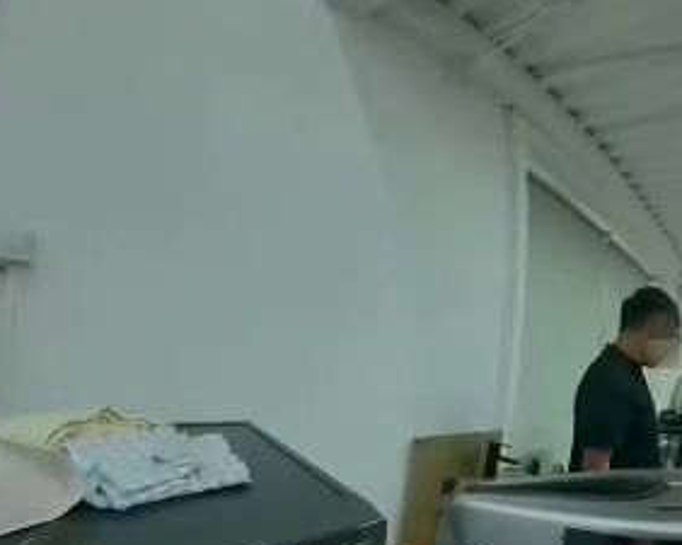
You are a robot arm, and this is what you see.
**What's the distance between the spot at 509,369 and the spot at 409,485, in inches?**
31.8 in

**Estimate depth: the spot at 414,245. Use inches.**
56.1 in

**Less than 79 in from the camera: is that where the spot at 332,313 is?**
yes

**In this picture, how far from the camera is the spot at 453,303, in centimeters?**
153.0 cm

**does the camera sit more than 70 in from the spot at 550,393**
yes

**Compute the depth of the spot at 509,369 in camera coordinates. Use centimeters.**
172.3 cm

